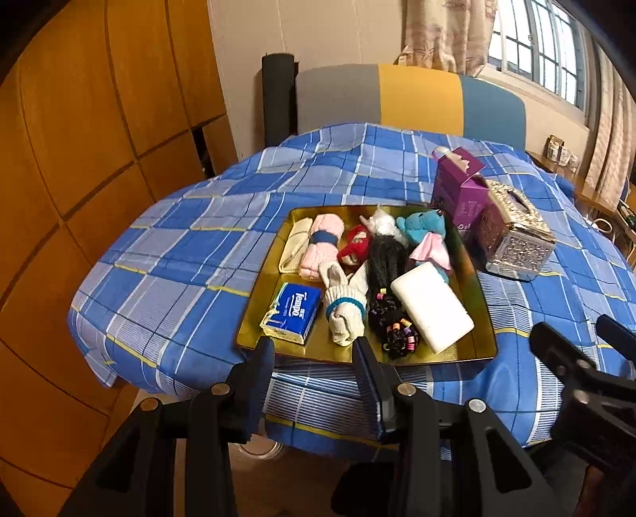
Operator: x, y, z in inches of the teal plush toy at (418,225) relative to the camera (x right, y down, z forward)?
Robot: (6.2, -3.1, 13.1)
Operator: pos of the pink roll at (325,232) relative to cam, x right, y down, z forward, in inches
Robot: (0.8, -2.7, 14.4)
